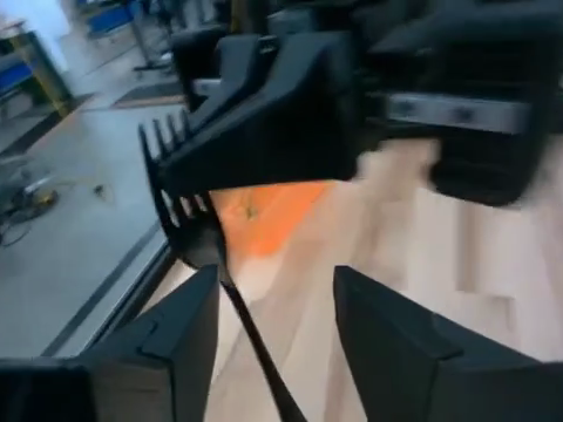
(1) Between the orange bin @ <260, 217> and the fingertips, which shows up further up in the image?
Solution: In the image, the orange bin @ <260, 217> appears further up.
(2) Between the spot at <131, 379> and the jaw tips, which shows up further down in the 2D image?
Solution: The spot at <131, 379> is further down in the 2D image.
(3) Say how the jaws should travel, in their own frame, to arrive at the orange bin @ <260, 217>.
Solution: Move the gripper 9 millimeters right, 89 millimeters down and 292 millimeters forward.
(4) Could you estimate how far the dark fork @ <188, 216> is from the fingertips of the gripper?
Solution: The gap is 53 millimeters.
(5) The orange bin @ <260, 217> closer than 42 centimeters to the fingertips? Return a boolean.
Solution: True
